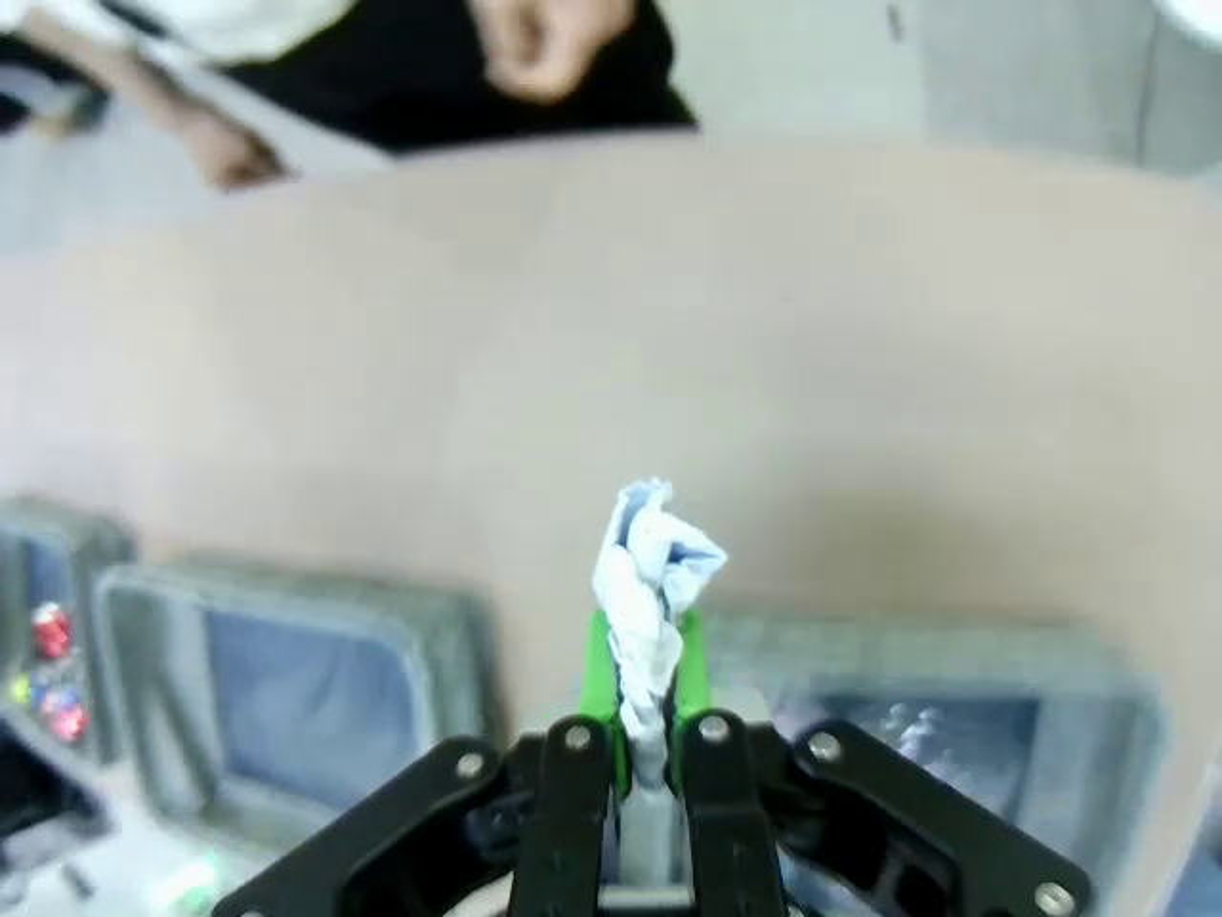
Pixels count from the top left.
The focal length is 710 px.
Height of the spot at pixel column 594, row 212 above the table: 0.000 metres
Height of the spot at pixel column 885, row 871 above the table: 0.275 metres
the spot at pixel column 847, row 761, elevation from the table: 0.265 metres
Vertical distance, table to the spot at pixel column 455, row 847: 0.283 metres
